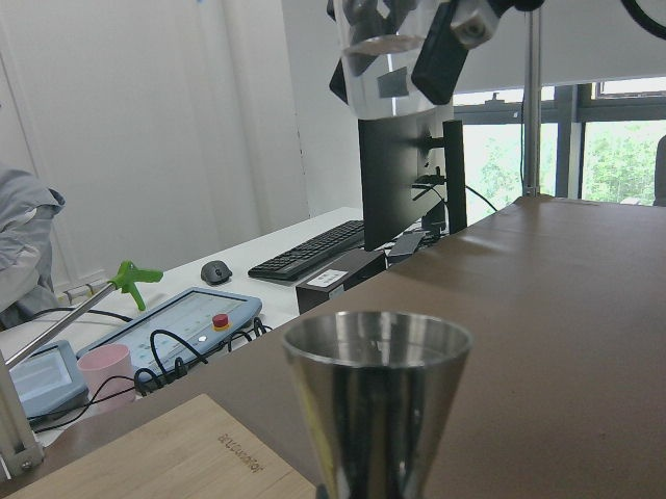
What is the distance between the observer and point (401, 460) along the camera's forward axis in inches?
5.26

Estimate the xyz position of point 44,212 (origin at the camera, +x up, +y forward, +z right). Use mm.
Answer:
(103, 1246, -747)

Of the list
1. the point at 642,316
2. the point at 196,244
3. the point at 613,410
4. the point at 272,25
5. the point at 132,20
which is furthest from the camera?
the point at 196,244

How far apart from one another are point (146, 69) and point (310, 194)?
1042mm

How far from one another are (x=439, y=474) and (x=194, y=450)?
0.769 feet

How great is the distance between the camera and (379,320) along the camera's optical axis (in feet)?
0.584

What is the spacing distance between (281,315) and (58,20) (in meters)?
1.959

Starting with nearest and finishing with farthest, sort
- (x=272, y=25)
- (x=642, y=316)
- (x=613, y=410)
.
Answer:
(x=613, y=410) < (x=642, y=316) < (x=272, y=25)

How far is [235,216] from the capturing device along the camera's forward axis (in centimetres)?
264.6

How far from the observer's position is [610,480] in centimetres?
40.6

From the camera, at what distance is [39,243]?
120.5 cm

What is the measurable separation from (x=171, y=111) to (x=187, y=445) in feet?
7.821

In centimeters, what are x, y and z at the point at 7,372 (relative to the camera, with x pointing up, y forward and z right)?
(-11.5, 45.8, -31.0)

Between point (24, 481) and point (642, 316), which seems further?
point (642, 316)

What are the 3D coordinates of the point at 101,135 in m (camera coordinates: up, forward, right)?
(0.563, 2.328, -1.118)

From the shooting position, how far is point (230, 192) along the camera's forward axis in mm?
2612

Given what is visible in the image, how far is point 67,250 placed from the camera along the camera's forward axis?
229.8cm

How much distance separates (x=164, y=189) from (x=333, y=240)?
159.0cm

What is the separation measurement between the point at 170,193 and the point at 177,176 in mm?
105

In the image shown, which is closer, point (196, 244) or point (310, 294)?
point (310, 294)

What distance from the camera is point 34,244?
1.194 meters

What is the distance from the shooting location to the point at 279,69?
7.314 ft
